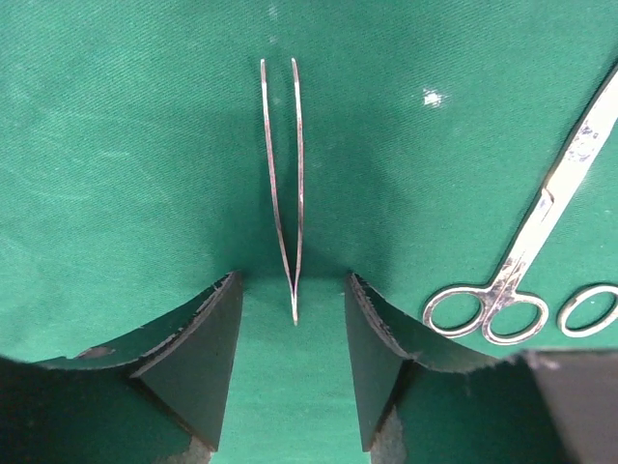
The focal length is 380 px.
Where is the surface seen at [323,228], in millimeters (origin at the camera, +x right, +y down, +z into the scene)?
(6, -3, 137)

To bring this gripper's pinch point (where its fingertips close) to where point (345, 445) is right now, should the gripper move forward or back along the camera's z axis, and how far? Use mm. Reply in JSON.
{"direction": "forward", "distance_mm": 63}

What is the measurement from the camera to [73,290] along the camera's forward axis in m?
0.155

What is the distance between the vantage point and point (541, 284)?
5.91 inches

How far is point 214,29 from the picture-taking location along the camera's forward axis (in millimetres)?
104

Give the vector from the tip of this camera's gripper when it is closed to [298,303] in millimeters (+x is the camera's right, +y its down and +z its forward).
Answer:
(2, 10, 7)

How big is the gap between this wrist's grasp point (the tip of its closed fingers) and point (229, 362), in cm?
4.0

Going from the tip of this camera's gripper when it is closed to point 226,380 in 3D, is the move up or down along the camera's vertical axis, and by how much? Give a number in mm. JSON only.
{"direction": "down", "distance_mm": 30}

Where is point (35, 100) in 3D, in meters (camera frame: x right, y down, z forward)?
(-0.083, -0.042, 0.114)

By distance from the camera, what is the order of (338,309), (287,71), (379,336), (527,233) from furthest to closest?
(338,309)
(527,233)
(287,71)
(379,336)

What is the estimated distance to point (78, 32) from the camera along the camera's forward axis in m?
0.105

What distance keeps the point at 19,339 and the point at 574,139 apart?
234mm

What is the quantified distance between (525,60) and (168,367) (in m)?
0.121

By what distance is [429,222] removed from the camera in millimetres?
135

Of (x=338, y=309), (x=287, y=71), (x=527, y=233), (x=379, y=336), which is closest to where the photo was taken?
(x=379, y=336)

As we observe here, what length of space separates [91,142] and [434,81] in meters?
0.108

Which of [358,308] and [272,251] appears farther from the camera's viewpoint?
[272,251]

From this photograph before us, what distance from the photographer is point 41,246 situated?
0.143 m

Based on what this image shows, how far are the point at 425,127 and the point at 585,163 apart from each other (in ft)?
0.183

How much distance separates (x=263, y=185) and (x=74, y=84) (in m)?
0.063

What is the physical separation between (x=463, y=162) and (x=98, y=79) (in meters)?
0.116

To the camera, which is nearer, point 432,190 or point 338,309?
point 432,190

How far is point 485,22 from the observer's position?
0.102 meters

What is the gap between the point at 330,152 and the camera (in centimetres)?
12.2

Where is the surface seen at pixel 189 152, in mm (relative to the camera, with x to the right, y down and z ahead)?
(-38, -27, 123)

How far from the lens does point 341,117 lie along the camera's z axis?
0.381 ft

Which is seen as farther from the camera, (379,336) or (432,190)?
(432,190)
